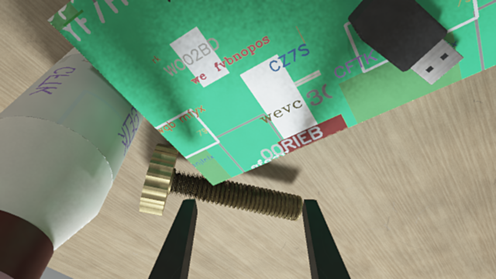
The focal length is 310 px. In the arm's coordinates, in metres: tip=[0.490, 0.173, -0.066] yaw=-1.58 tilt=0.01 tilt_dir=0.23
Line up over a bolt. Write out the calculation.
Bolt: at (208, 191)
Going straight down, the gripper lands at: (250, 159)
Gap right in the image ≈ -0.023 m
Gap up in the image ≈ -0.038 m
Image right, in the arm's axes = (cos(yaw), sin(yaw)) = (cos(-1.58), sin(-1.58)) = (-0.009, -1.000)
Image up, in the arm's axes = (-sin(yaw), cos(yaw)) = (1.000, -0.009)
Move = gap right × image right + gap up × image up = -0.023 × (-0.009, -1.000) + (-0.038) × (1.000, -0.009) = (-0.038, 0.023) m
New position = tip + move = (0.490, 0.173) + (-0.038, 0.023) = (0.452, 0.196) m
Length of the move = √((-0.038)² + 0.023²) = 0.044 m
Lined up to begin with (within 0.02 m)? 0.044 ≥ 0.02, so no
